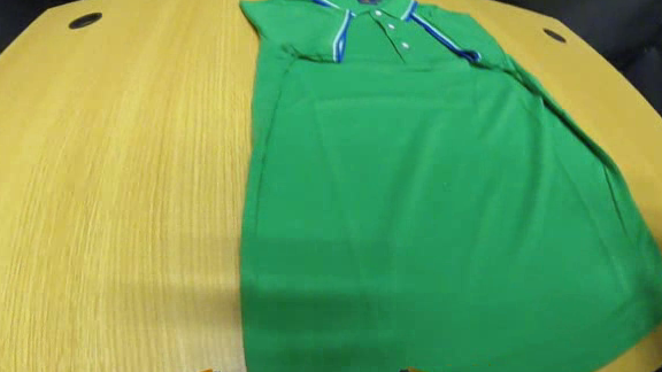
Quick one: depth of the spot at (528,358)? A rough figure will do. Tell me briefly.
Roughly 177 mm.
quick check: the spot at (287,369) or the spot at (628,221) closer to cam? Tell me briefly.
It's the spot at (287,369).
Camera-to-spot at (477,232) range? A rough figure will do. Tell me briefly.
About 231 mm from the camera.
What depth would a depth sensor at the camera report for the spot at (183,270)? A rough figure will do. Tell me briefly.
I'd estimate 191 mm.
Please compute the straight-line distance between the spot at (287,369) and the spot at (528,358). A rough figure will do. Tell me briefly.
About 145 mm apart.
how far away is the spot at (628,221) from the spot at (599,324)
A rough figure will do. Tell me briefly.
Roughly 132 mm in a straight line.
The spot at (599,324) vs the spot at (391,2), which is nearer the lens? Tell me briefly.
Pretty sure it's the spot at (599,324).
